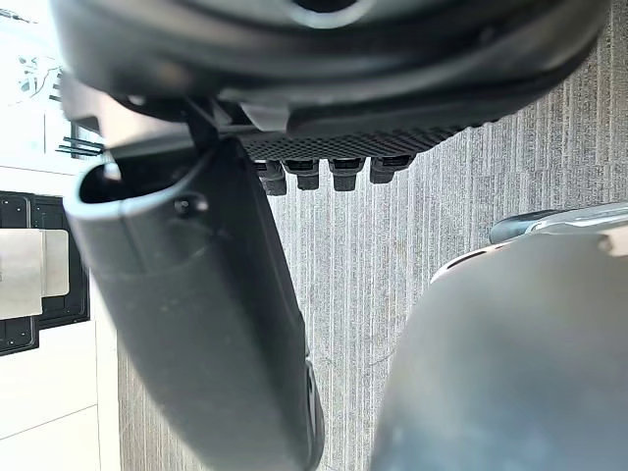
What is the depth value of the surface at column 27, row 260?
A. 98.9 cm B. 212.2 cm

A

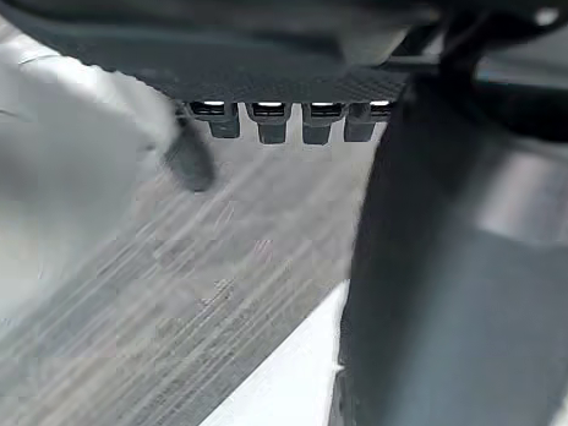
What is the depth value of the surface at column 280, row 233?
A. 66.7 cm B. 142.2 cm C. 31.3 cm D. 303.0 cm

A

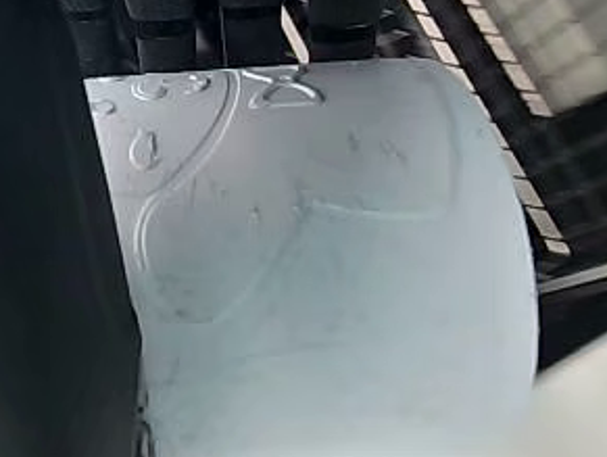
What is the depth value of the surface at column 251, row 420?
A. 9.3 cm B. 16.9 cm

A

